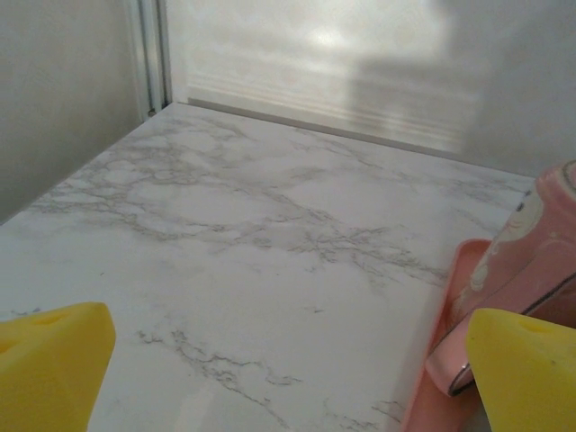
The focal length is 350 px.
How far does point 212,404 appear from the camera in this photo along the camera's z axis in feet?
0.593

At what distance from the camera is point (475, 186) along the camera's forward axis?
1.293 ft

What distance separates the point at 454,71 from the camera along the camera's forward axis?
415mm

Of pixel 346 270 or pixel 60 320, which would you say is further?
pixel 346 270

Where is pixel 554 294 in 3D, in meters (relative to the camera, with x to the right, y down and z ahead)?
(0.115, 0.035, 0.150)

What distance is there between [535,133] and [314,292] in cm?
38.0

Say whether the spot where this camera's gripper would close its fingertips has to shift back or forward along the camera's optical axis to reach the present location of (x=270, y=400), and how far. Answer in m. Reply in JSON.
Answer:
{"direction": "forward", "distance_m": 0.091}

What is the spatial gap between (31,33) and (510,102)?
1.666 ft

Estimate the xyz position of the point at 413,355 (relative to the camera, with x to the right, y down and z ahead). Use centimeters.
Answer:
(7.9, 8.8, 21.7)

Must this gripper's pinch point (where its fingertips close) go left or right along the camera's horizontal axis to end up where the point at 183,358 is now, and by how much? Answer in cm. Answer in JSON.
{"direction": "left", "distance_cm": 6.0}

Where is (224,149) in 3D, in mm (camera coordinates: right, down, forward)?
(-69, -72, 391)

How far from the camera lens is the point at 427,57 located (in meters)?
0.412

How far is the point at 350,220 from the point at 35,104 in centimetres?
31.0

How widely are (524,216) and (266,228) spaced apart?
0.182m

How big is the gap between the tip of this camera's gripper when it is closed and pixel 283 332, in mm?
132

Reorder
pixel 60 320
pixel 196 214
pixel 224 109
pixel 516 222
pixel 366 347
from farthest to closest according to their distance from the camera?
pixel 224 109
pixel 196 214
pixel 366 347
pixel 516 222
pixel 60 320

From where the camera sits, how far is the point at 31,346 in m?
0.068

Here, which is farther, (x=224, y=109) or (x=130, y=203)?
(x=224, y=109)

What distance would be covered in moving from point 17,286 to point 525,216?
0.975 feet

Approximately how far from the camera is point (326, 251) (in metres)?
0.282

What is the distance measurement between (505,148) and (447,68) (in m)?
0.134

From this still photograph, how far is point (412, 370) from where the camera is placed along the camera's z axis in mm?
209

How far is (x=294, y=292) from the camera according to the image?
246mm

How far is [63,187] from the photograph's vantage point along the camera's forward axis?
305mm

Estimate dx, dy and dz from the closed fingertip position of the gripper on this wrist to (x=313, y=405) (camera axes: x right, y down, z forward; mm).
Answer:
(13, 72, 91)

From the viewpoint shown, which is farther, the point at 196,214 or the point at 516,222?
the point at 196,214

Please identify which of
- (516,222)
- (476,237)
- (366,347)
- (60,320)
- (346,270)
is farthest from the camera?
(476,237)
